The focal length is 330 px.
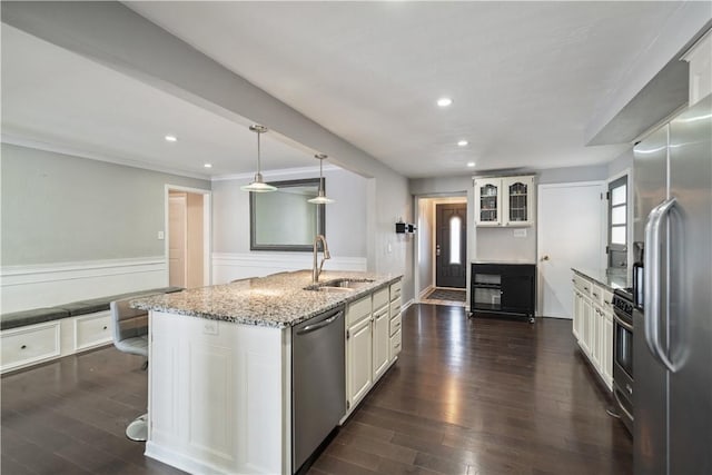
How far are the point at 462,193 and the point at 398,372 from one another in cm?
373

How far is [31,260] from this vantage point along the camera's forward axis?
3.67 m

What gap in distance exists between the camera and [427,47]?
1.83m

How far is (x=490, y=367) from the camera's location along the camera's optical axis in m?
3.26

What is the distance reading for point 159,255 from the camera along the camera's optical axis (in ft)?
16.5

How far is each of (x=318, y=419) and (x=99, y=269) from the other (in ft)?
12.9

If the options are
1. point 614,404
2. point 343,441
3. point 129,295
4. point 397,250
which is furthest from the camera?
point 397,250

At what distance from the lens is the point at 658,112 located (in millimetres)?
2424

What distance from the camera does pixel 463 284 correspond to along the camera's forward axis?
7832 mm

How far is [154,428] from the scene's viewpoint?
78.4 inches

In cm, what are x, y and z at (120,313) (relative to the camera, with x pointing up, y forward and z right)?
(-54, 238, -169)

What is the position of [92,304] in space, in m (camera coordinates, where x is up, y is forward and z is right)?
(-0.78, 3.88, -3.09)

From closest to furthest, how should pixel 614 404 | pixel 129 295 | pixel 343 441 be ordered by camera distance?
pixel 343 441, pixel 614 404, pixel 129 295

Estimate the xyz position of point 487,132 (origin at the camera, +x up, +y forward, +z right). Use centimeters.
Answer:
(108, 342, 137)

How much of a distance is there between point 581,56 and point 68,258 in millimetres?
5378

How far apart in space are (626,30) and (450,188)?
14.1 feet

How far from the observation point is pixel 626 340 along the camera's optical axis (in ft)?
7.30

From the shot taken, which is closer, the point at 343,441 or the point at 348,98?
the point at 343,441

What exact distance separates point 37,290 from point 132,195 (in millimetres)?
1597

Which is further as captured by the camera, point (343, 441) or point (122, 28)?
point (343, 441)

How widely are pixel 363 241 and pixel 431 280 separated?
361 centimetres

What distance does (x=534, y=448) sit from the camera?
204 cm
